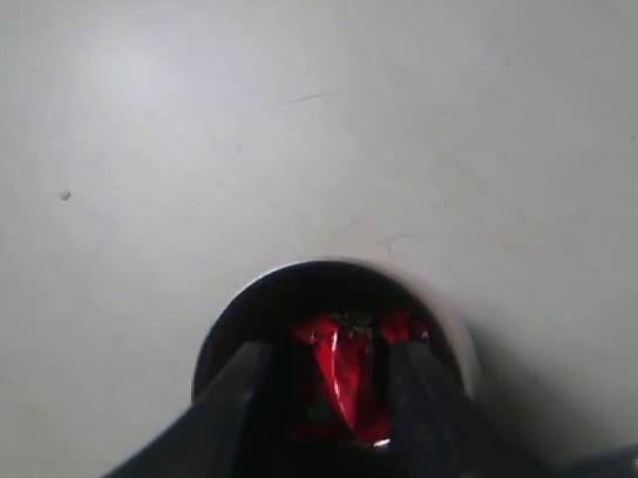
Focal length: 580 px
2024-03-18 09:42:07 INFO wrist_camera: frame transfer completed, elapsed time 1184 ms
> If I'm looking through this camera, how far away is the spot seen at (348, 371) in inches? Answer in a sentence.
It's roughly 6.3 inches from the lens.
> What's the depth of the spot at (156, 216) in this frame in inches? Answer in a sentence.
The camera is 9.7 inches from the spot at (156, 216).
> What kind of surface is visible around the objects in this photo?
The surface is plain, pale grey or off-white, with a few small marks on it.
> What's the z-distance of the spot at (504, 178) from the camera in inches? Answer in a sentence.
It's roughly 8.3 inches from the lens.
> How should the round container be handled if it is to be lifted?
Grip it gently and keep it upright.
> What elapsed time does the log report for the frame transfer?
1184 ms
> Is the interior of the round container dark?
Yes, it is dark.
